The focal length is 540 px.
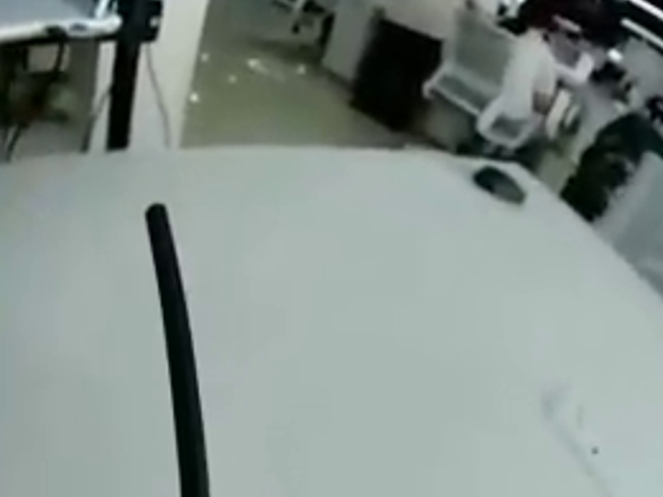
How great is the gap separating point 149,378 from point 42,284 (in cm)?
11.7

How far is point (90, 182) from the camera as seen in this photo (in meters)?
0.491

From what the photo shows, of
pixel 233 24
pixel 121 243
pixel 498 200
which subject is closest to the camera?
pixel 121 243

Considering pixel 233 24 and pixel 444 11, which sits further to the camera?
pixel 233 24

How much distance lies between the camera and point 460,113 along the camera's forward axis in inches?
117.38

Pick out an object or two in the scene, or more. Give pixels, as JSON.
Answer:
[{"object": "cable", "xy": [184, 424]}]

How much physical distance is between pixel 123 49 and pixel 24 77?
7.230 ft

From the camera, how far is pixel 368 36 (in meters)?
3.873

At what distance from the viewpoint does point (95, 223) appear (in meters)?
0.438

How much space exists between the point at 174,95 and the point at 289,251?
170.3 cm

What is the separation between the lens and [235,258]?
462mm

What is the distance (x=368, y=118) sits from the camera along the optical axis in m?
3.624

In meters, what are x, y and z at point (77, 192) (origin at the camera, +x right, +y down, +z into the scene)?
(-0.233, -0.060, 0.469)

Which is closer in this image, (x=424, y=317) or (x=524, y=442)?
(x=524, y=442)

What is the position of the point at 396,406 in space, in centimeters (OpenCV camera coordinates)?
(5.1, 11.3, 38.6)

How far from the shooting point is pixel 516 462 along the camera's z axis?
388 mm

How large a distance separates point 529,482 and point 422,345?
14.8 cm

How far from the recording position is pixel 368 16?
12.570ft
